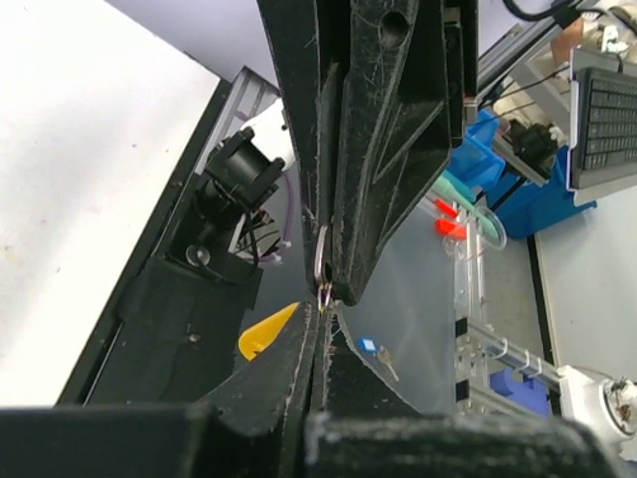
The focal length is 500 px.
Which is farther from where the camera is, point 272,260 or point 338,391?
point 272,260

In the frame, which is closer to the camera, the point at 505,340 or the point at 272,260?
the point at 272,260

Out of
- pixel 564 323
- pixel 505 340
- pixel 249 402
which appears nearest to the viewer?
pixel 249 402

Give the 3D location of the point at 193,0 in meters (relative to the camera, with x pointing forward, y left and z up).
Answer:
(0.773, 0.189, 0.361)

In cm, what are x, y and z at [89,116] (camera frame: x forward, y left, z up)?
(63.2, 28.4, 15.2)

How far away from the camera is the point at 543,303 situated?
2635mm

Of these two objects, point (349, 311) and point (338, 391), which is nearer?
point (338, 391)

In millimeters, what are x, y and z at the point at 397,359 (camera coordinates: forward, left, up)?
(742, -120, -182)

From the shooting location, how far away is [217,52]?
0.831 meters

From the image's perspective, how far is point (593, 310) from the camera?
2364mm

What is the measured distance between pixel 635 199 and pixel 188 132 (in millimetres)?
2490

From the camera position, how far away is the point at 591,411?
2.774ft

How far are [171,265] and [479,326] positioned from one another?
0.538 metres

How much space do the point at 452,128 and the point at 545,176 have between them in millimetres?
1405

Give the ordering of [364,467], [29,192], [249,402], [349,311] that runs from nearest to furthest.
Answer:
[364,467] < [249,402] < [29,192] < [349,311]

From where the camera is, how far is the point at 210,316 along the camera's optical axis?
0.593 metres

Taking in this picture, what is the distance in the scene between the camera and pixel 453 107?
18.2cm

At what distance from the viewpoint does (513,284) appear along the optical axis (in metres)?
2.618

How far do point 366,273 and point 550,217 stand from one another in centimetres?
281.7

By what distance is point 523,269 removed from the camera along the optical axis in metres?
2.766

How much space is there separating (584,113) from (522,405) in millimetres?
521

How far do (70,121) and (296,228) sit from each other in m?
0.325

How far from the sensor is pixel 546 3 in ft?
2.213
